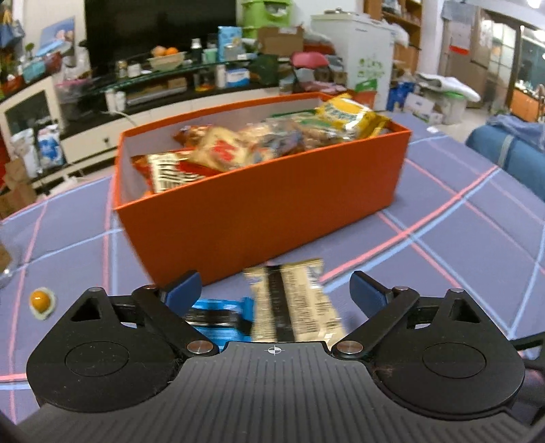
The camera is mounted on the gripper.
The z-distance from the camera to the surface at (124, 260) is 23.7 centimeters.
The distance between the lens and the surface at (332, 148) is 19.6 centimeters.
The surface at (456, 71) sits 280.3 centimeters from the camera.
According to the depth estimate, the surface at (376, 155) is 23.2 centimeters from the camera.
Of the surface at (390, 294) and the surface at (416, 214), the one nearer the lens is the surface at (390, 294).
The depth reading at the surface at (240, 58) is 133.4 centimeters.
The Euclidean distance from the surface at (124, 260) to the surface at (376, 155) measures 28.5 centimeters.
